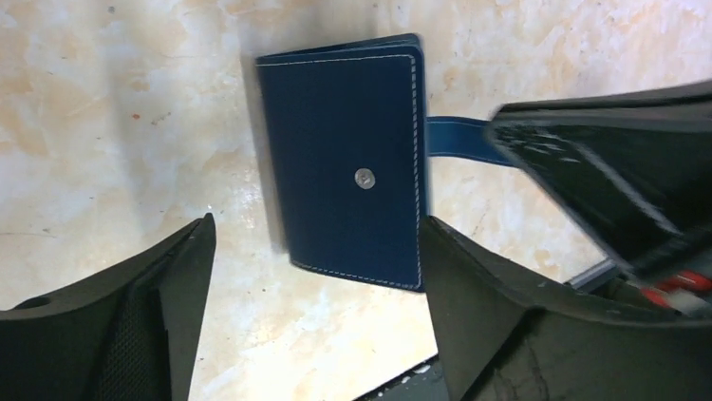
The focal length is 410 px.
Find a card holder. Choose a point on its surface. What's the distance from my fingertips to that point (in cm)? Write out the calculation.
Where the fingertips would meet: at (316, 226), depth ≈ 14.9 cm
Card holder: at (355, 137), depth ≈ 17.1 cm
Forward = object depth - fingertip depth = 17.1 - 14.9 = 2.2 cm
Right of the fingertips ≈ 1.6 cm
Down from the fingertips ≈ -3.4 cm
Straight-line distance = √(forward² + right² + down²) = √(2.2² + 1.6² + (-3.4)²) = 4.4 cm
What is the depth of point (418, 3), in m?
0.233
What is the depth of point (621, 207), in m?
0.163
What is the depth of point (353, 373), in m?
0.272
